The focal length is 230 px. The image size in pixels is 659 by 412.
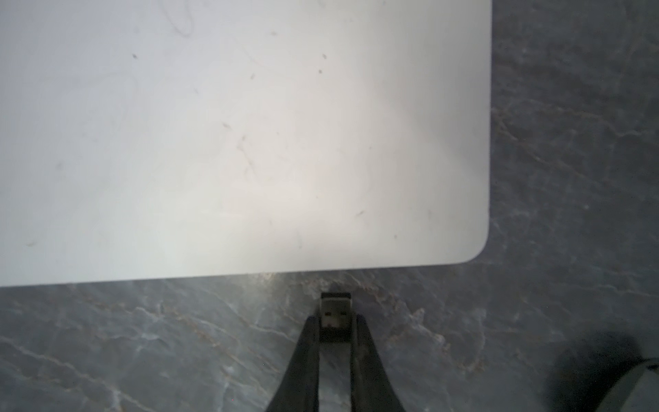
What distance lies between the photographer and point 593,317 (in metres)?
0.095

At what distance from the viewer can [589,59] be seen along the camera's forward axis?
0.277 feet

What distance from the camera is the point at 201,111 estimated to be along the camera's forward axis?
3.26 inches

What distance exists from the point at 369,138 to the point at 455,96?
1.38 inches

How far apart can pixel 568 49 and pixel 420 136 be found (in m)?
0.060

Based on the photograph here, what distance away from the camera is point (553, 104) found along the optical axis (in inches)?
3.40

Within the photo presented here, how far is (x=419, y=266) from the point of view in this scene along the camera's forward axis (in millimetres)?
94

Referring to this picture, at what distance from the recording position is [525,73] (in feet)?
0.280

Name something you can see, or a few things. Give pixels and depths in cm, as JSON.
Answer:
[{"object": "laptop", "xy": [242, 142], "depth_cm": 8.4}, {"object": "wireless mouse receiver", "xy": [335, 310], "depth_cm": 9.2}]

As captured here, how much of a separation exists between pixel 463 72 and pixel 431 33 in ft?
0.057

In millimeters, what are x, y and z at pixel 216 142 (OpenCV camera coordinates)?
(-42, -19, 84)

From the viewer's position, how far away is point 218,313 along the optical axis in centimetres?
9.6

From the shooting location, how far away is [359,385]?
6.5 centimetres

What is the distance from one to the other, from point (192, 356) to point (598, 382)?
17.3 centimetres

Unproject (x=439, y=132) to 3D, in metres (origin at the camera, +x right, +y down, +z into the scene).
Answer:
(0.041, -0.024, 0.088)
